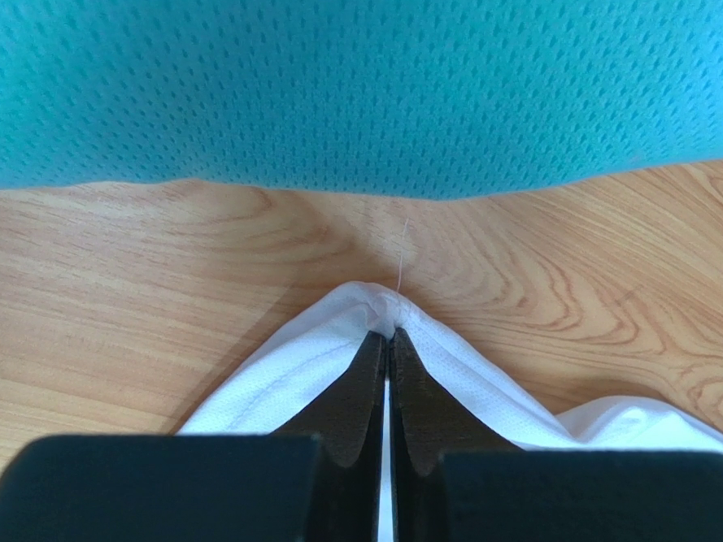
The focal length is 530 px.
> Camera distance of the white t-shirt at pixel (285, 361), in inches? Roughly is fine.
Roughly 6 in
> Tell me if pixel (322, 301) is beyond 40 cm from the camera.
Nope
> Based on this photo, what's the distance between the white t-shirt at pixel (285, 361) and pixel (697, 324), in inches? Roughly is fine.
Roughly 7 in
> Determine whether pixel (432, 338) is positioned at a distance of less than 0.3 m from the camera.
Yep
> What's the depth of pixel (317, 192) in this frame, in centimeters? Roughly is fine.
Roughly 15 cm
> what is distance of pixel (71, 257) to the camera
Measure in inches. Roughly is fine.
Roughly 6 in
